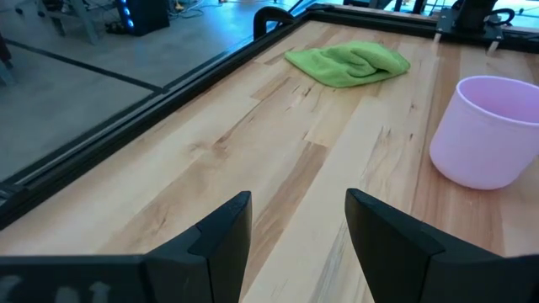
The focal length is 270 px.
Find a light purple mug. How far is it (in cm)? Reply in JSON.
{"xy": [485, 140], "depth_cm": 23.8}
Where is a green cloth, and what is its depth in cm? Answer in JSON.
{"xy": [354, 63], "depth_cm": 43.3}
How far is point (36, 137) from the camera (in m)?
1.70
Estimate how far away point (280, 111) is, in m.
0.39
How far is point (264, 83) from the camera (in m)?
0.45
